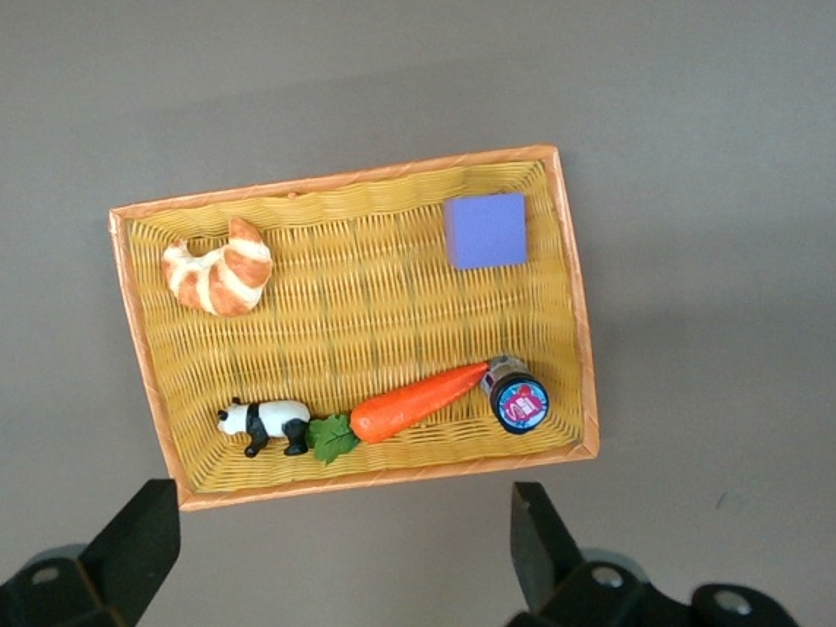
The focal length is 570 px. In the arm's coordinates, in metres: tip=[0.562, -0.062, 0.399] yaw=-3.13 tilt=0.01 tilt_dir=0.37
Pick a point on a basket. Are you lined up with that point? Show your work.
Basket: at (364, 313)
Spot straight below the gripper: (375, 327)
Error right in the picture ≈ -0.011 m
Error up in the picture ≈ 0.014 m
Picture right, in the arm's axes = (cos(yaw), sin(yaw)) = (cos(-3.13), sin(-3.13)) = (-1.000, -0.012)
Picture up, in the arm's axes = (-sin(yaw), cos(yaw)) = (0.012, -1.000)
Move = error right * picture right + error up * picture up = -0.011 * (-1.000, -0.012) + 0.014 * (0.012, -1.000) = (0.011, -0.014) m
Target = tip + move = (0.562, -0.062) + (0.011, -0.014) = (0.573, -0.076) m
Length of the move = sqrt(0.011^2 + (-0.014)^2) = 0.018 m
Lined up (within 0.02 m)? 0.018 < 0.02, so yes
